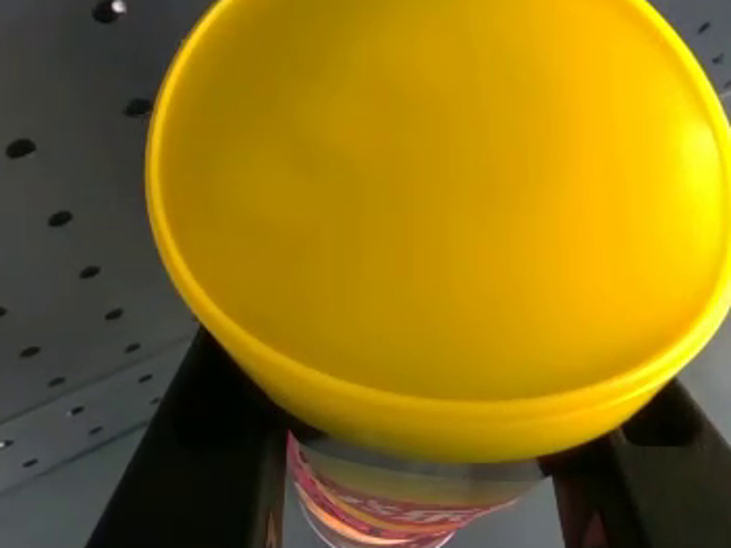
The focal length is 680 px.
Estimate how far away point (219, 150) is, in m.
0.07
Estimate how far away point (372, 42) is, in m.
0.08
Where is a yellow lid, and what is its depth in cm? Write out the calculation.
Pixel: (447, 183)
Opposite edges: (248, 369), (645, 3)
Apparent size = √((645 - 248)² + (369 - 3)²) = 540 px
Physical size ≈ 5.9 cm
Distance from the camera = focal length × physical size / apparent size = 680 × 5.9 / 540 = 7.4 cm
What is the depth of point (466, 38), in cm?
7.8
